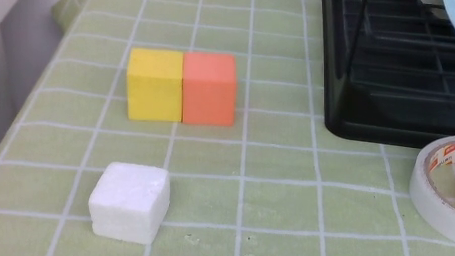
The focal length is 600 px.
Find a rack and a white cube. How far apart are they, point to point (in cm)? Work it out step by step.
Rack: at (396, 95), depth ≈ 41.1 cm
White cube: at (129, 202), depth ≈ 31.6 cm
Gap in the image plane ≈ 17.1 cm
Depth gap = 41.1 - 31.6 = 9.5 cm
Straight-line distance = √(gap in the image plane² + depth gap²) = √(17.1² + 9.5²) = 19.6 cm
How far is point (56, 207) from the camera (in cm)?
34.2
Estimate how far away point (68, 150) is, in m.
0.381
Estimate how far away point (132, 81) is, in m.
0.394
